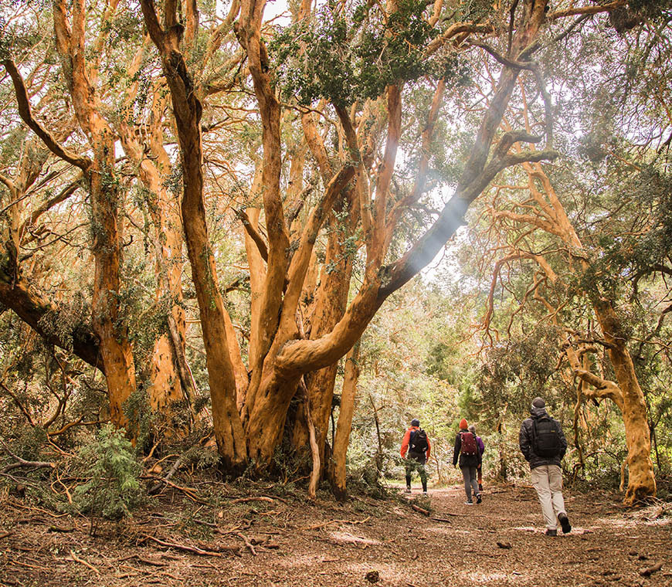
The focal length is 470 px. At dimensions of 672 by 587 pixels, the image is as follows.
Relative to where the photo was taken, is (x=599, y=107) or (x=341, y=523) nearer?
(x=341, y=523)

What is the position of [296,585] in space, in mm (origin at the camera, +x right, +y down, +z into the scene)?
(-309, 2310, 3721)

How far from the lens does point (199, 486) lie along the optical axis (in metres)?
6.33

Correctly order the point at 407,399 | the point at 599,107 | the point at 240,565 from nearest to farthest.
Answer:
1. the point at 240,565
2. the point at 599,107
3. the point at 407,399

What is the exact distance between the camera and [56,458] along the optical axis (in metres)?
6.31

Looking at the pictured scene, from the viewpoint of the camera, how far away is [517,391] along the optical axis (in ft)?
38.3

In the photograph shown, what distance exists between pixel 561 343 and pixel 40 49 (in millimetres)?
12103

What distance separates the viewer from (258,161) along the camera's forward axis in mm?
9234

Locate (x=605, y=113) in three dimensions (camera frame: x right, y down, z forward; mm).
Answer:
(4474, -2985, 7805)

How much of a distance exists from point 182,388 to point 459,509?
6.00 metres

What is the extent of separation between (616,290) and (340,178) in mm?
4976

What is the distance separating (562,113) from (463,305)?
6.47 m

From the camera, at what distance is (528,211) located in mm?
13508

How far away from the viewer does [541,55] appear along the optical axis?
291 inches

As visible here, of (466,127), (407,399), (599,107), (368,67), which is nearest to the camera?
(368,67)

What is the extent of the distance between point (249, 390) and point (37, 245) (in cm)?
483

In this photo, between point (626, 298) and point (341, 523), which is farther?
point (626, 298)

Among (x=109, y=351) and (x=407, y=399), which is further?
(x=407, y=399)

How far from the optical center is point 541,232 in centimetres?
1469

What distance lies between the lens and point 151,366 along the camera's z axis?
27.6 feet

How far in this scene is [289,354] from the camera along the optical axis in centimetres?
663

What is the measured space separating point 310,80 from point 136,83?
4.22m

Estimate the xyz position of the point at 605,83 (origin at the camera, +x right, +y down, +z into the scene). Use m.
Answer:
(4.40, -3.43, 7.68)
